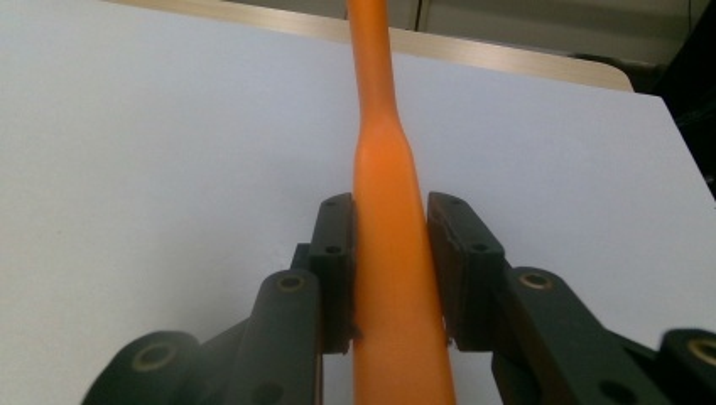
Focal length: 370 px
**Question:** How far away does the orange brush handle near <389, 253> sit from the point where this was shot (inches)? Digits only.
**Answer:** 3.6

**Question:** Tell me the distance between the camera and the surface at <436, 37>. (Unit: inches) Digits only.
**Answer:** 15.7

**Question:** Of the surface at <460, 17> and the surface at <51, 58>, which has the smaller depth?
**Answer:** surface at <51, 58>

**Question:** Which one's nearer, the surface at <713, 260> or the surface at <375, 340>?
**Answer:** surface at <375, 340>

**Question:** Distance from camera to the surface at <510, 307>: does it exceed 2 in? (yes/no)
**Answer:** yes

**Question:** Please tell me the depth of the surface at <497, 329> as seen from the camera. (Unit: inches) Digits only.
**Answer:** 2.9

